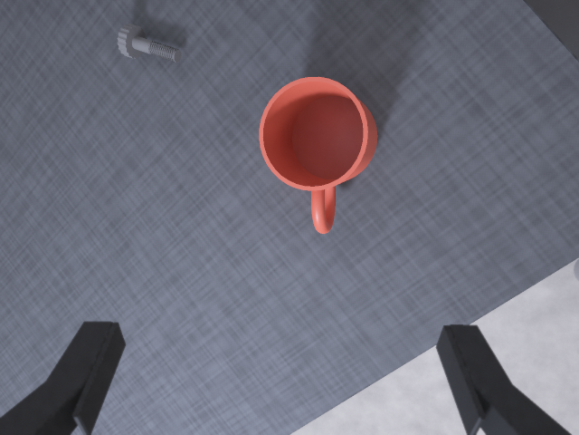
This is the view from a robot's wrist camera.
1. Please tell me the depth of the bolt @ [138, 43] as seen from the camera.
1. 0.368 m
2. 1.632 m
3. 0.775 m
1
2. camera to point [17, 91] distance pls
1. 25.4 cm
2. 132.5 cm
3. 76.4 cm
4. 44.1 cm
4
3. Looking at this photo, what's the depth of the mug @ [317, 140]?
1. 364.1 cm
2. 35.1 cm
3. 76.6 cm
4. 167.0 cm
2
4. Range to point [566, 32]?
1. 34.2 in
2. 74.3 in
1
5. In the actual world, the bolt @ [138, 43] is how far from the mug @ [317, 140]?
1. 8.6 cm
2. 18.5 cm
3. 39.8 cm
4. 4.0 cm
2
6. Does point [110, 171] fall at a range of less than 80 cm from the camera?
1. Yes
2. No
1
